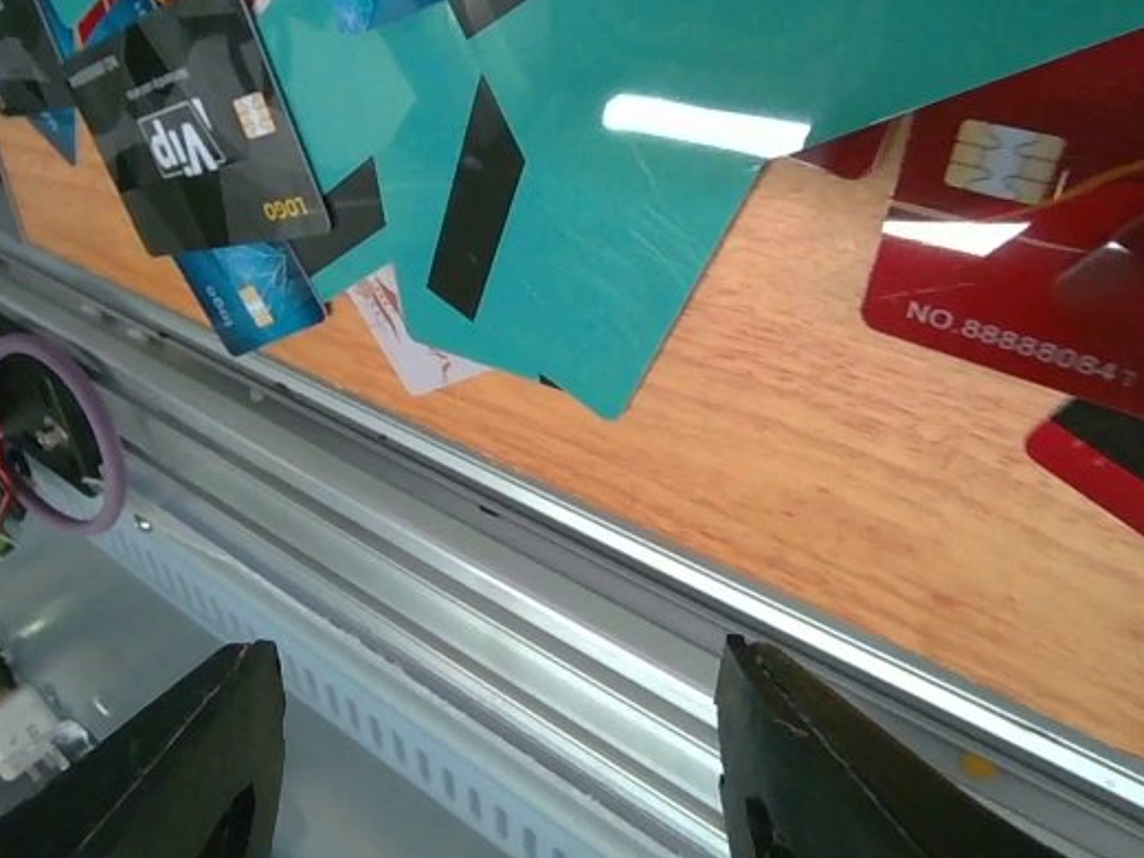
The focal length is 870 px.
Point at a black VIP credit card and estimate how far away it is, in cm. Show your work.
Location: (176, 93)
Edge pixels: (147, 16), (235, 243)
Span in the image = sqrt((235 - 147)^2 + (243 - 16)^2) = 243 px
Physical span: about 5.3 cm
Depth = focal length * physical span / span in the image = 870 * 5.3 / 243 = 19.0 cm
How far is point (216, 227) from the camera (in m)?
0.213
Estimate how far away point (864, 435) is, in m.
0.131
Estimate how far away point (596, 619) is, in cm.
20.0
